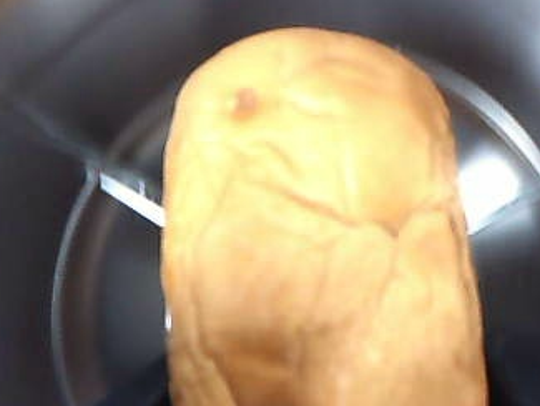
What's the distance to point [303, 217] from the camera position? Answer in centimeters. Use a full sentence.
Point [303, 217] is at a depth of 9.8 cm.
Camera-to-point [437, 142] range? Answer in centimeters. Use a full sentence.
Seen from the camera, point [437, 142] lies at a depth of 10.8 cm.
Need depth of point [304, 383] from the camera. Answer in centimeters. Use a full sentence.
The estimated depth of point [304, 383] from the camera is 9.6 cm.
If you stretched a string from point [303, 217] straight to point [366, 321], how long would it be? Answer in centimeters. Tell me briefly.
Straight-line distance, point [303, 217] to point [366, 321]: 1.6 cm.
Estimate the distance between the camera and point [366, 321]. Answer in centimeters. Use a full sentence.
Point [366, 321] has a depth from the camera of 9.7 cm.
what depth is point [166, 287] at
Answer in centimeters. Use a full sentence.
In this image, the depth of point [166, 287] is roughly 10.4 cm.
